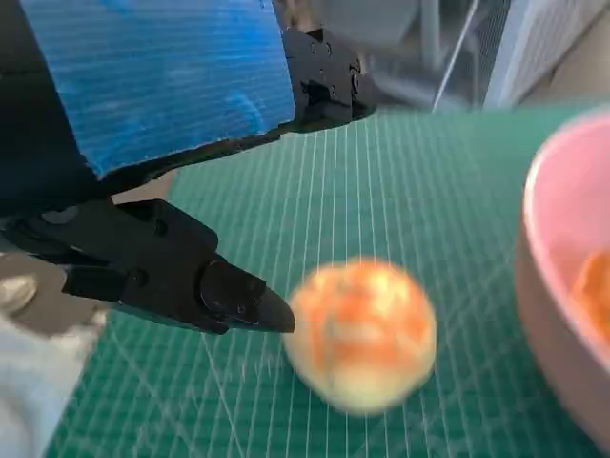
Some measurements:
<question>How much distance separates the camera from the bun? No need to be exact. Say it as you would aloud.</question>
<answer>one hundred sixty-eight millimetres</answer>
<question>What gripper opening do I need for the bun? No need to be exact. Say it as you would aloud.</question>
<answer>seventy-four millimetres</answer>
